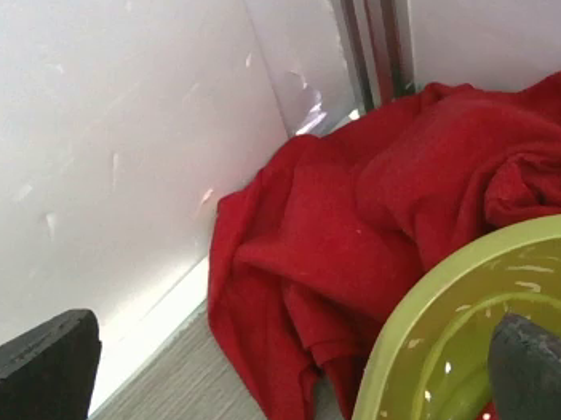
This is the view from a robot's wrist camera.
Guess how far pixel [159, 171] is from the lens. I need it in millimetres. 369 mm
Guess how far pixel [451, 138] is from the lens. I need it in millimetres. 308 mm
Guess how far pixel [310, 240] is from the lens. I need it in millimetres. 362 mm
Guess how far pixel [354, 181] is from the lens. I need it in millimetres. 376 mm
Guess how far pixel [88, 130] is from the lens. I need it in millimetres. 314 mm
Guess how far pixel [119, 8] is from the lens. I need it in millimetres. 286 mm
